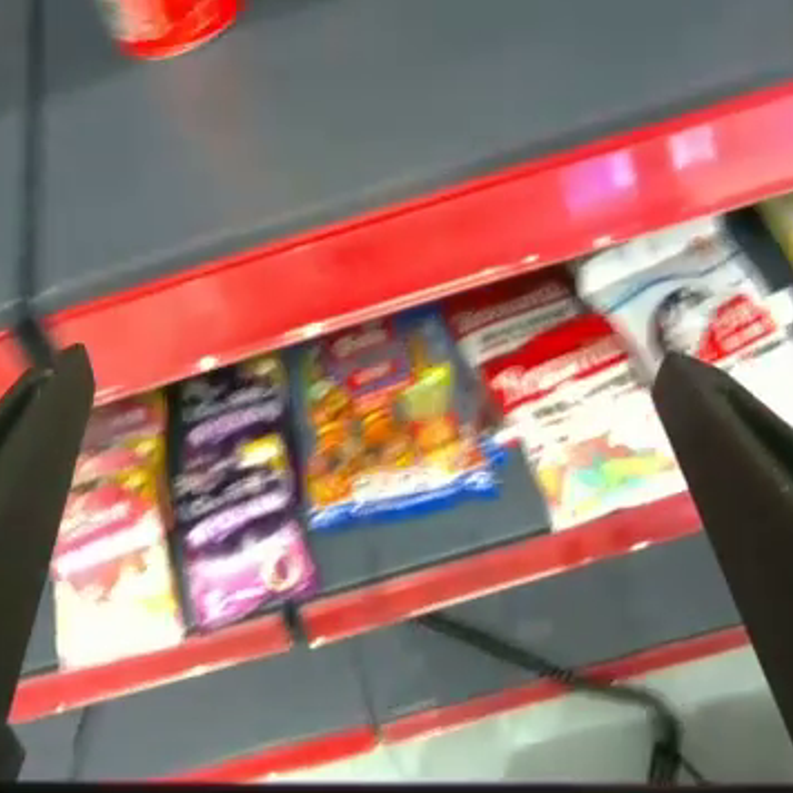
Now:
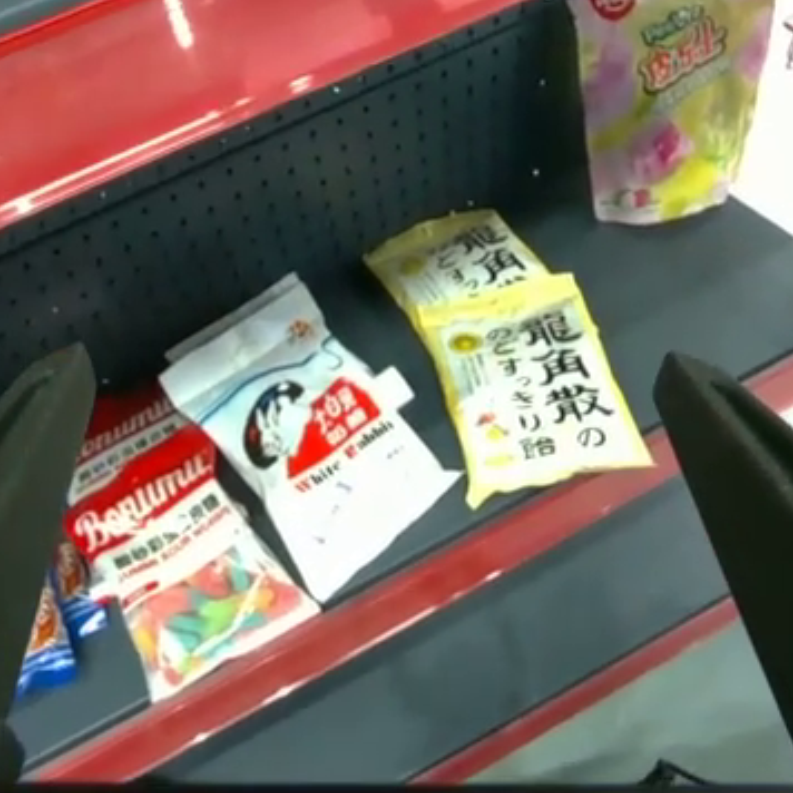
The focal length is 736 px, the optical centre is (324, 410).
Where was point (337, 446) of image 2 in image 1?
[732, 352]
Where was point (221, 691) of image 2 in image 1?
[609, 532]
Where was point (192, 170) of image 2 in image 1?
hidden
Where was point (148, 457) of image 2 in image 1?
[555, 333]
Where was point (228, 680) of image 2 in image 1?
[616, 524]
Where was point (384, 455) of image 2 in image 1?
[775, 366]
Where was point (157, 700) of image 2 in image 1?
[556, 529]
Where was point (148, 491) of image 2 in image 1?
[563, 361]
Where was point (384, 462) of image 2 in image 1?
[774, 371]
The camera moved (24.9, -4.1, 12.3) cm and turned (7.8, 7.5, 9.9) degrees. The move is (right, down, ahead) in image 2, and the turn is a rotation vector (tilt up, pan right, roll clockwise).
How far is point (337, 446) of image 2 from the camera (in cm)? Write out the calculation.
Same point in image 1: (732, 352)
Lens distortion: small
Without the rotation = (732, 352) rotated by (-7.8, -7.5, -9.9) degrees = (606, 396)
Parallax in x = 606 - 337 = 269 px
Pixels from centre = 606 - 324 = 282 px
Depth = (focal length * move right - pixels from centre * move ahead) / parallax = (736 * 24.9 - 282 * 12.3) / 269 = (18326.4 - 3468.6) / 269 = 14857.8 / 269 = 55.2 cm
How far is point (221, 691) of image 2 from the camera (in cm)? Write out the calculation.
Same point in image 1: (609, 532)
Lens distortion: small
Without the rotation = (609, 532) rotated by (-7.8, -7.5, -9.9) degrees = (534, 587)
Parallax in x = 534 - 221 = 313 px
Pixels from centre = 534 - 324 = 210 px
Depth = (focal length * move right - pixels from centre * move ahead) / parallax = (736 * 24.9 - 210 * 12.3) / 313 = (18326.4 - 2583) / 313 = 15743.4 / 313 = 50.3 cm
